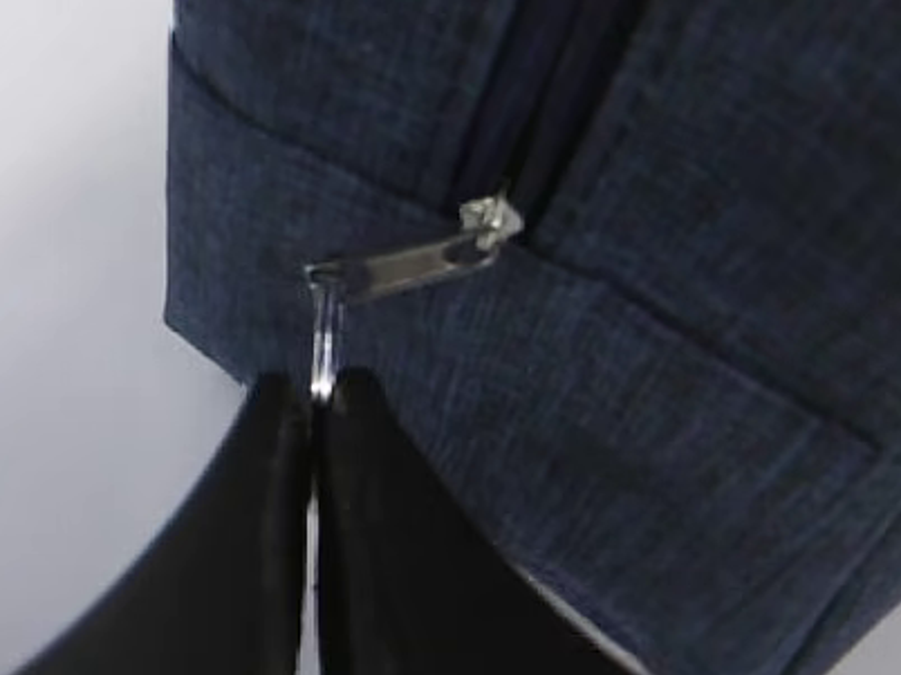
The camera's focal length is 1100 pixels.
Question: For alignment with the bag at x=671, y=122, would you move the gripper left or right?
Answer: right

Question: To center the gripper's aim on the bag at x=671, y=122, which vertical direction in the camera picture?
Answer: up

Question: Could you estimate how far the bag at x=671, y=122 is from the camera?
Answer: 0.100 m

